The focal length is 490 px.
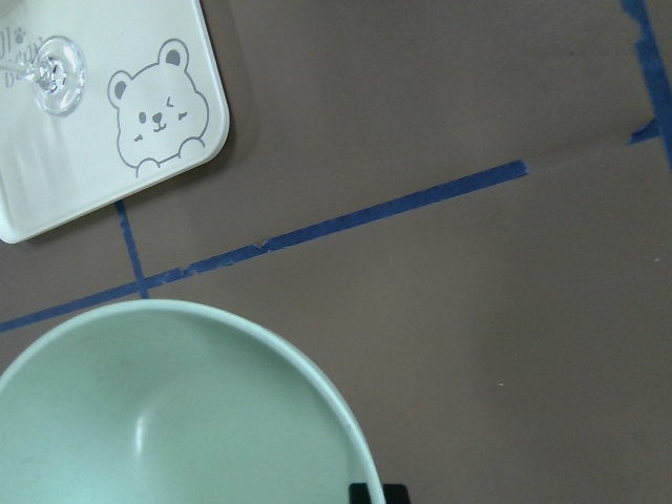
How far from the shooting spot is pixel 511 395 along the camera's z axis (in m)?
0.299

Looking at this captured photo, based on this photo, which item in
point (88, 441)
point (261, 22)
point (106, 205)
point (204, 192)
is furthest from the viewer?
point (106, 205)

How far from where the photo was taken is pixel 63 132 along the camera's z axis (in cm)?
44.7

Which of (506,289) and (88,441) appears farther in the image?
(506,289)

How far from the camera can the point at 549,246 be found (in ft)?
0.922

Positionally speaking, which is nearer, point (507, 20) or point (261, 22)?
point (507, 20)

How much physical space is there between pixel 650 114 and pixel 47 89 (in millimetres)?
479

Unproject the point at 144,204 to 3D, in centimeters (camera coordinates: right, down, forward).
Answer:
(-16.5, -3.9, 41.4)

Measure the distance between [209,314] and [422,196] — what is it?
0.182 meters

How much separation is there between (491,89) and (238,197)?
195mm

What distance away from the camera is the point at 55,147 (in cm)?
45.4

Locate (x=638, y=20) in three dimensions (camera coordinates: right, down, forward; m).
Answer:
(0.157, -0.120, 0.251)

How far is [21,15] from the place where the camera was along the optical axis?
1.488ft

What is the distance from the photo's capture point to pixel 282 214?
357 millimetres

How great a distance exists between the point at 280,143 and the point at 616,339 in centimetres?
24.8

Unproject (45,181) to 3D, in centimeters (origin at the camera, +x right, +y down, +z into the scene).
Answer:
(-28.0, -6.6, 46.5)

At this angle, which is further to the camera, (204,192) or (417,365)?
(204,192)

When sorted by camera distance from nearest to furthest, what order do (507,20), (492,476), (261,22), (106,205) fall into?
1. (507,20)
2. (492,476)
3. (261,22)
4. (106,205)

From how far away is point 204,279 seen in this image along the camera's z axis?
395 millimetres

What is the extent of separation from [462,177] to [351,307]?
0.380 feet

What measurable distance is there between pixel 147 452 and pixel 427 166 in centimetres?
22.0

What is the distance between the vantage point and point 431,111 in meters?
0.303

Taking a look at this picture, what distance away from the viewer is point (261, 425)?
184 millimetres
